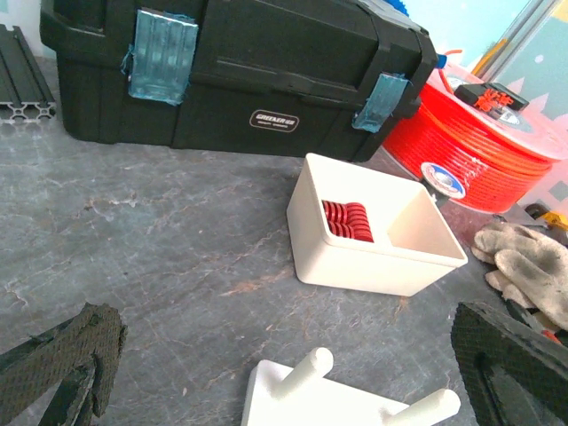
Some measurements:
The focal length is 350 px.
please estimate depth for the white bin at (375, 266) 30.1 cm.
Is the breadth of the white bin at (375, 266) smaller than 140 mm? No.
